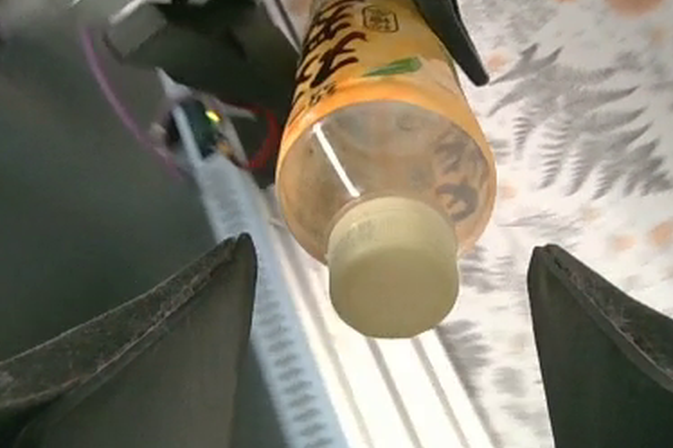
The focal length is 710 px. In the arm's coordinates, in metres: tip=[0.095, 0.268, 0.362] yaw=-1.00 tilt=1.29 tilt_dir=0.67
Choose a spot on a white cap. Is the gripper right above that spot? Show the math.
White cap: pixel (393, 274)
Where the gripper would land: (408, 268)
Gap right in the image ≈ -0.004 m
Gap up in the image ≈ -0.001 m
Image right, in the arm's axes = (cos(yaw), sin(yaw)) = (cos(-1.00), sin(-1.00)) = (0.540, -0.841)
Image up, in the arm's axes = (-sin(yaw), cos(yaw)) = (0.841, 0.540)
Move = gap right × image right + gap up × image up = -0.004 × (0.540, -0.841) + (-0.001) × (0.841, 0.540) = (-0.003, 0.003) m
Goal = tip + move = (0.095, 0.268) + (-0.003, 0.003) = (0.092, 0.271) m
Distance to move = √((-0.003)² + 0.003²) = 0.004 m
Lined up (within 0.02 m)? 0.004 < 0.02, so yes
